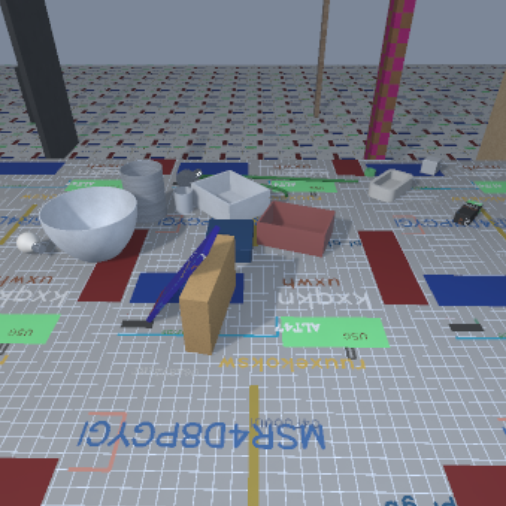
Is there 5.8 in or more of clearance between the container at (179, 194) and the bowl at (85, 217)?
No
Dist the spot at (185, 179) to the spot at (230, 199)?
Roughly 3.6 in
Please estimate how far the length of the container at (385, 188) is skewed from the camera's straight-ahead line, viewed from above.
Roughly 41°
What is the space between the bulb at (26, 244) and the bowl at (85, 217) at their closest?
Roughly 0.7 in
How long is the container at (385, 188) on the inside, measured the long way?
Roughly 3.0 in
